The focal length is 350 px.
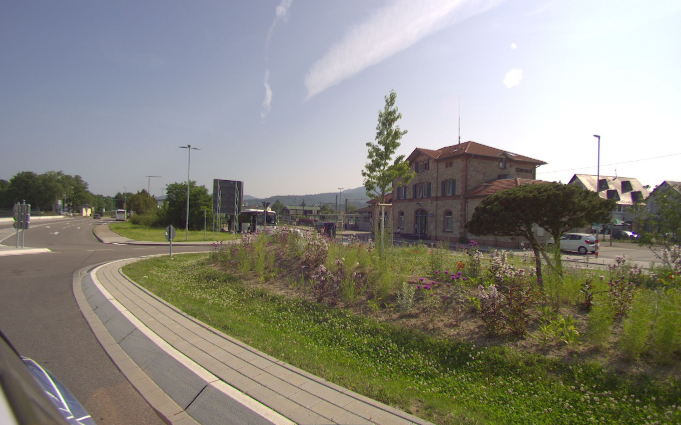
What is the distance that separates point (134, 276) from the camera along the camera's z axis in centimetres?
892

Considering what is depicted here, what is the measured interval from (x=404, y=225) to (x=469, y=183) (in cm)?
1146

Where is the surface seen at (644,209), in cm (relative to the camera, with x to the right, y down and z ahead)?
(910, -5, 1040)

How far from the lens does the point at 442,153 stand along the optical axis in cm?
4198

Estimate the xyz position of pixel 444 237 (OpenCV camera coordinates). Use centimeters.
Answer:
(1146, 264, 3723)

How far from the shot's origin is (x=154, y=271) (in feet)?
36.2

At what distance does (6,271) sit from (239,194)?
2768cm

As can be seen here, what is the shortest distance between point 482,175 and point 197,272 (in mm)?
31716

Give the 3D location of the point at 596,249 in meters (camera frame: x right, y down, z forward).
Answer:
(19.12, 2.70, 25.93)

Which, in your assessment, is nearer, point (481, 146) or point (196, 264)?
point (196, 264)

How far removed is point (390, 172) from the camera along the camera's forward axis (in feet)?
49.2

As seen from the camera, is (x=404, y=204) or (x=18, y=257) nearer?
(x=18, y=257)

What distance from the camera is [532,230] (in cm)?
685

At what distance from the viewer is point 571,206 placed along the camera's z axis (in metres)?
7.10

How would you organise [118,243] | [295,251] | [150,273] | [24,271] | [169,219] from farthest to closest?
1. [169,219]
2. [118,243]
3. [24,271]
4. [150,273]
5. [295,251]

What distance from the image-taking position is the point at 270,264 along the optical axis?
29.6 feet

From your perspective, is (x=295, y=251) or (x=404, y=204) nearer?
(x=295, y=251)

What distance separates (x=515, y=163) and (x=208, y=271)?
35603 millimetres

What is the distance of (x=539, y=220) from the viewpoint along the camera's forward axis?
7.15m

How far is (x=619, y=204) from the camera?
7.11m

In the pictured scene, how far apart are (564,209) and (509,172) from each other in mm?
33427

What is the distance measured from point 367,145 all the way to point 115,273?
399 inches

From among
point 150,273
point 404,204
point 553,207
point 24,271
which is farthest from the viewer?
point 404,204
